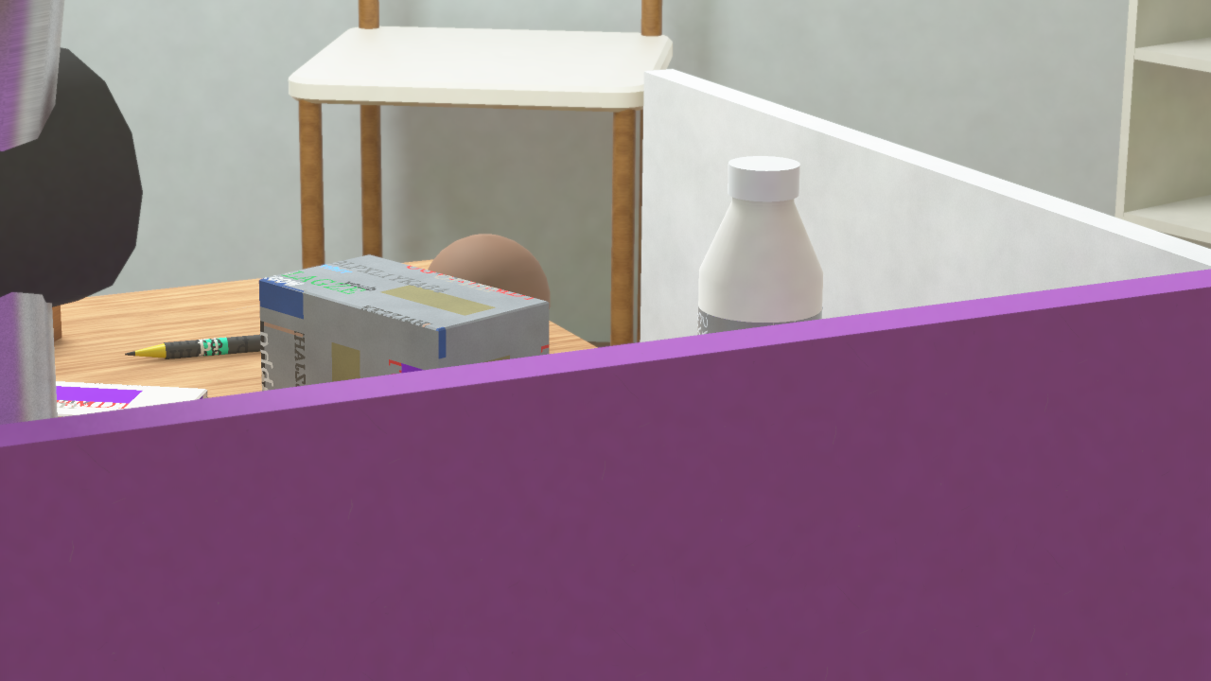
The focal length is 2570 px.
[INFO] depth at the surface at column 523, row 3: 3.5 m
[INFO] the surface at column 438, row 322 depth (from camera): 1.1 m
[INFO] the surface at column 533, row 107 camera distance: 3.0 m
[INFO] viewer distance to the surface at column 136, row 253: 3.7 m
